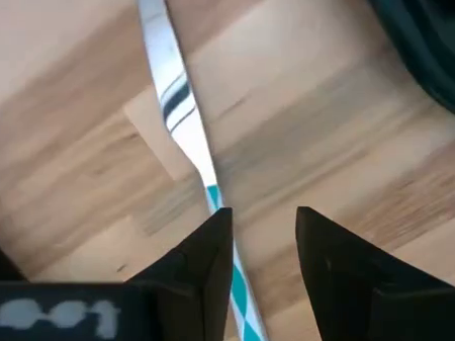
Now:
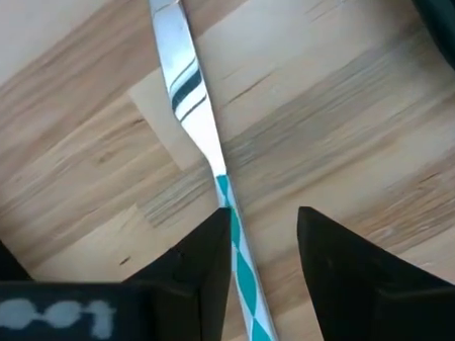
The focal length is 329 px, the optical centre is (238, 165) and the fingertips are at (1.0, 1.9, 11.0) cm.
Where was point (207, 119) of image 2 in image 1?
[197, 131]
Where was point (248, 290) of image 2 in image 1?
[239, 294]
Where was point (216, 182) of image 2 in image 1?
[207, 192]
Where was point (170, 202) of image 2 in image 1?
[163, 212]
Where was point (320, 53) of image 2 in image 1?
[301, 70]
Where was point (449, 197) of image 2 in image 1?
[425, 203]
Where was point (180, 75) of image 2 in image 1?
[170, 86]
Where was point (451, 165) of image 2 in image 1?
[426, 172]
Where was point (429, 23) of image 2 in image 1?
[398, 45]
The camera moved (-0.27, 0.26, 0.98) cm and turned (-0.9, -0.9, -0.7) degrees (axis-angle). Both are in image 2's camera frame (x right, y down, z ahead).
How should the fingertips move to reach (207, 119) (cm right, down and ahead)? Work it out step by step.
Match in image 1: (197, 131)
Lens distortion: small
Corrected for the turn = (197, 131) rotated by (0.9, 0.9, 0.7) degrees = (203, 125)
Disparity in y = 125 − 119 = 6 px, too small to triangulate
Depth ≈ 14.3 cm
Right of the camera = (x − centre x) × depth ÷ focal length = (207 − 238) × 14.3 ÷ 329 = -1.3 cm
Down from the camera = (y − centre y) × depth ÷ focal length = (119 − 165) × 14.3 ÷ 329 = -2.0 cm
Offset = (right, down, depth) − fingertips = (-1.3, -2.0, 14.3) − (1.0, 1.9, 11.0) = (-2.3, -3.9, 3.3) cm
Would the fingertips close on that exact spot? no
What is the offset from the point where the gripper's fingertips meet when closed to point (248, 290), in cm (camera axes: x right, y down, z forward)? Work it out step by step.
Match in image 1: (239, 294)
Lens distortion: small
Corrected for the turn = (239, 294) rotated by (0.9, 0.9, 0.7) degrees = (243, 288)
Disparity in x = 243 − 248 = -5 px, too small to triangulate
Depth ≈ 15.9 cm
Right of the camera = (x − centre x) × depth ÷ focal length = (248 − 238) × 15.9 ÷ 329 = 0.5 cm
Down from the camera = (y − centre y) × depth ÷ focal length = (290 − 165) × 15.9 ÷ 329 = 6.0 cm
Offset = (right, down, depth) − fingertips = (0.5, 6.0, 15.9) − (1.0, 1.9, 11.0) = (-0.5, 4.1, 4.9) cm
Would the fingertips close on that exact spot? no
